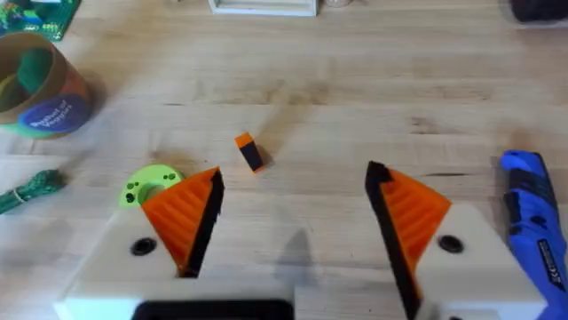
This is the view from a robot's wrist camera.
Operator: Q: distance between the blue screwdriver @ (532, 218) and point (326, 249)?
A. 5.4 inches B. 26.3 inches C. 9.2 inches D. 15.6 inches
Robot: C.
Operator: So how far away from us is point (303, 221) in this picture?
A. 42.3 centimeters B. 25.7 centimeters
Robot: A.
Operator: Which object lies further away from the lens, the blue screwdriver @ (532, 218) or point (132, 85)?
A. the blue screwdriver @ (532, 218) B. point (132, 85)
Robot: B.
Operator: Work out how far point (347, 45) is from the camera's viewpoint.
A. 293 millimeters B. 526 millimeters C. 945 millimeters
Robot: B.
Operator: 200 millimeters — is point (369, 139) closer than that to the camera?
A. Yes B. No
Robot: B.
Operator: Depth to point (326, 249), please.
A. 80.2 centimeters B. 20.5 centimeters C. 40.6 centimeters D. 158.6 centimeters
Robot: C.
